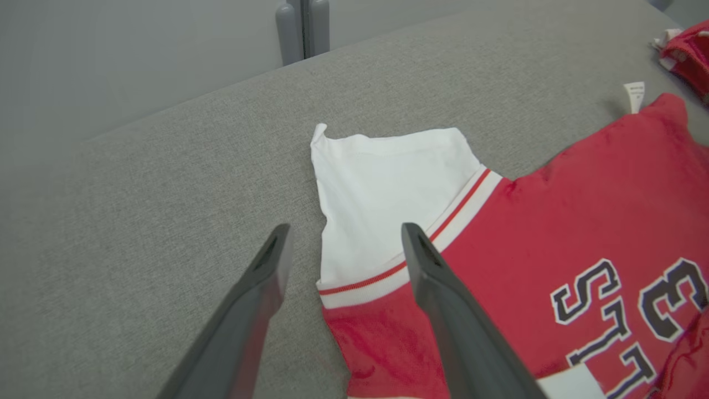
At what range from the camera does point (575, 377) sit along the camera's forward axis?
156mm

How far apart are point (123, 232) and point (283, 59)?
0.512 m

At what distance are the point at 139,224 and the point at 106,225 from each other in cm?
2.5

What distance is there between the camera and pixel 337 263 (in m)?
0.175

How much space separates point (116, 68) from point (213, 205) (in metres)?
0.433

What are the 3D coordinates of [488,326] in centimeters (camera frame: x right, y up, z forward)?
(3.1, -2.7, 6.2)

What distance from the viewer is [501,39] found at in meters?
0.307

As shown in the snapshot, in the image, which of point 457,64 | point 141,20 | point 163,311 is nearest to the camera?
point 163,311

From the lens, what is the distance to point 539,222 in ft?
0.655

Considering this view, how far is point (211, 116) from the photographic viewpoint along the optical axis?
0.780ft

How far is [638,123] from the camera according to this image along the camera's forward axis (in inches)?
9.48

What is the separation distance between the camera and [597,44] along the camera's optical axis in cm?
32.2

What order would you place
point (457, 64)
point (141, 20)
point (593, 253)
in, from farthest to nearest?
point (141, 20)
point (457, 64)
point (593, 253)

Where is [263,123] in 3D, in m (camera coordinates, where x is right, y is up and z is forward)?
(-0.079, 0.076, 0.234)

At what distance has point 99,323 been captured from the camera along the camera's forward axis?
0.532 feet

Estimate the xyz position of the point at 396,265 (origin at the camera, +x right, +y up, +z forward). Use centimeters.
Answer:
(2.7, -3.4, 17.3)

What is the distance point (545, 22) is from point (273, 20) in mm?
446

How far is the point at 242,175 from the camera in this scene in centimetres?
21.0

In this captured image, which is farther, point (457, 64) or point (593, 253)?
point (457, 64)

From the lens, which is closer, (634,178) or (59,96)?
(634,178)

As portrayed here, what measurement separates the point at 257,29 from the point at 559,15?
0.488 metres

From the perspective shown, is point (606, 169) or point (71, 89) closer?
point (606, 169)

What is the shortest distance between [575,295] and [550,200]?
0.232 feet
